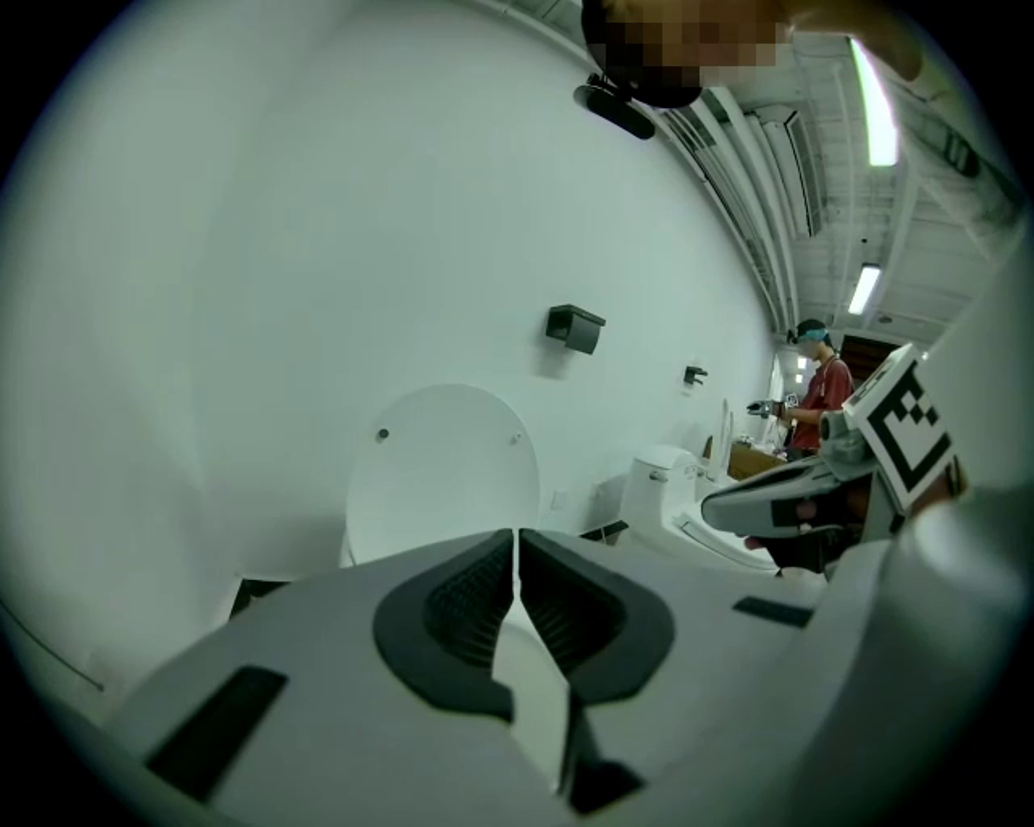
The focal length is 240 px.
hey which is further back, the raised lid or the black wall holder the black wall holder
Next: overall length of the black wall holder. Roughly is fine. 185 millimetres
